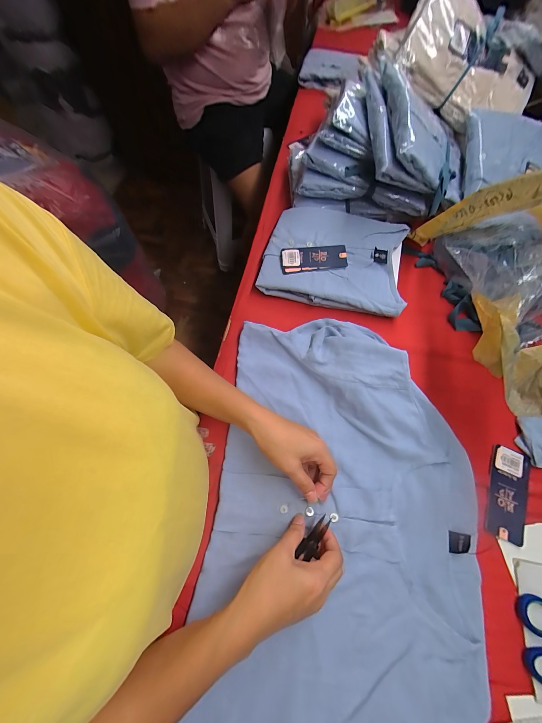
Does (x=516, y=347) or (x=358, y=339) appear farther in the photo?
(x=358, y=339)

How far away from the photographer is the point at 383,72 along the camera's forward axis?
0.416m

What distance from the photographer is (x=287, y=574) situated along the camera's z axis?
0.864ft

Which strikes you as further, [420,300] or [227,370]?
[420,300]

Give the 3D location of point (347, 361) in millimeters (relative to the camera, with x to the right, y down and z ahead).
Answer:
(117, 0, 396)

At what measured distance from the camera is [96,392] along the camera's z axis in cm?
17.6

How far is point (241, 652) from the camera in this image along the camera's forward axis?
231mm

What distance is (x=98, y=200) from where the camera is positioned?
2.766 ft

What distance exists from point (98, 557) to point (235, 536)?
20.9 cm

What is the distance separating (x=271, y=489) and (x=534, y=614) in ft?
1.091

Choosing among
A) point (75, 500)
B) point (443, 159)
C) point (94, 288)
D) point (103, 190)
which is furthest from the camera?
point (103, 190)

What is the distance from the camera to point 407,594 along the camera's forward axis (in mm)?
311

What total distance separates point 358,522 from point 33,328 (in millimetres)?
388

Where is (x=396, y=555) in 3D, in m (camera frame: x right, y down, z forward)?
(0.158, 0.245, 0.329)

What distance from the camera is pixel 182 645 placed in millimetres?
240

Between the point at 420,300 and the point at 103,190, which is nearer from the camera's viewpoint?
the point at 420,300

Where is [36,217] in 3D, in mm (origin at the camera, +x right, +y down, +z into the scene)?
(-163, -100, 181)

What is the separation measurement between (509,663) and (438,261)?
0.567m

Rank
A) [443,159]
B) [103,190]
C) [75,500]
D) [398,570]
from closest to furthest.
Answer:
[75,500] → [398,570] → [443,159] → [103,190]

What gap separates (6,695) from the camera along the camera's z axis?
11.9 cm

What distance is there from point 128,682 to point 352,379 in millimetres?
385

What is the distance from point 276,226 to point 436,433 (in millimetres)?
461

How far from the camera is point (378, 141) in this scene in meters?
0.424
